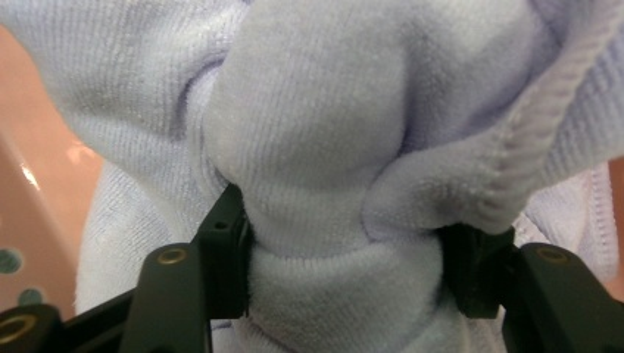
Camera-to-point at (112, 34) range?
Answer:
7.3 centimetres, roughly.
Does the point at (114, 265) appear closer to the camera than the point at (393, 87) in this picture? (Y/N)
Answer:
N.
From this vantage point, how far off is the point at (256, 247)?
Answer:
I'd estimate 7.9 centimetres.
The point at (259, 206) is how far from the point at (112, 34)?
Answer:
Around 5.2 centimetres, point to point.
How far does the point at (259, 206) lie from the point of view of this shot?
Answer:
The camera is 7.4 centimetres from the point at (259, 206).
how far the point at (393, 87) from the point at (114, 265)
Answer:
Just about 9.2 centimetres.
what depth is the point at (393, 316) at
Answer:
Roughly 7.5 centimetres from the viewpoint.
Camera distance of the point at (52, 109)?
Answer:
About 12.0 centimetres from the camera.
